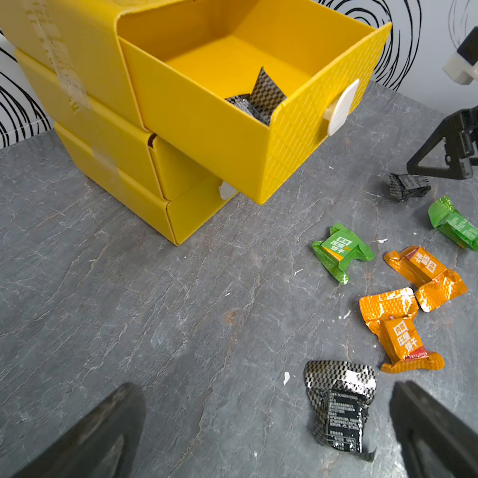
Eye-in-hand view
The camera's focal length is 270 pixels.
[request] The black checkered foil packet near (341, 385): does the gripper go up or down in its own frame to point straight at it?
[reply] It's down.
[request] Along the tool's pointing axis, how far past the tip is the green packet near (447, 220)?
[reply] About 29.6 cm.
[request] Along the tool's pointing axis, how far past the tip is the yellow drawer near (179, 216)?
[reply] About 21.9 cm.
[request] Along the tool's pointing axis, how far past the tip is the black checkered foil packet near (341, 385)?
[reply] About 10.9 cm.
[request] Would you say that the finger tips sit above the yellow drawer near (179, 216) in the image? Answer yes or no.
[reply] No.
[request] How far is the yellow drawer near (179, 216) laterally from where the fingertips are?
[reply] Around 9.7 cm left.
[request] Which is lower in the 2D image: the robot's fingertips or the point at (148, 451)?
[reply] In the 2D image, the point at (148, 451) appears lower than the robot's fingertips.
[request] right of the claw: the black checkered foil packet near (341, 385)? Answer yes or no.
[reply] Yes.
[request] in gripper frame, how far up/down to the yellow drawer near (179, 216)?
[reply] Go 2.5 cm down.
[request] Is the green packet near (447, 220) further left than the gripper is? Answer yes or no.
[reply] No.
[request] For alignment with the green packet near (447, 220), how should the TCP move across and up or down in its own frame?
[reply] Move the gripper 26.5 cm right and 6.1 cm down.
